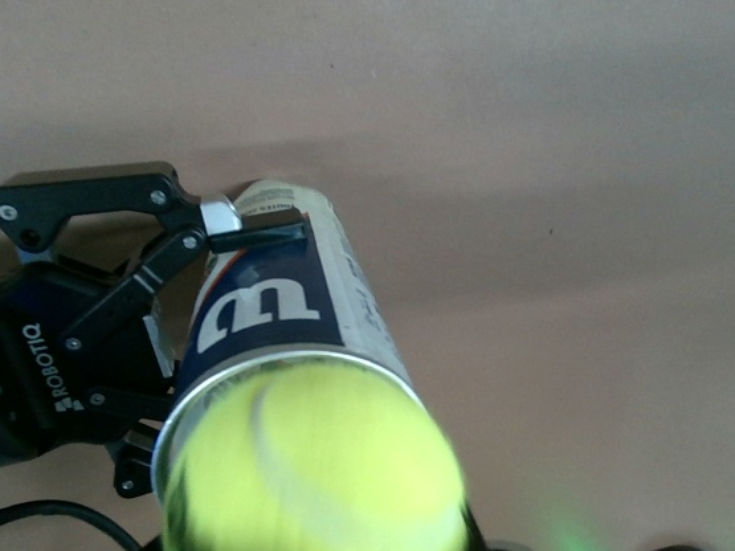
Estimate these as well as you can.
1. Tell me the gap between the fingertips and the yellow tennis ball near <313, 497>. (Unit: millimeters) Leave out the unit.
69
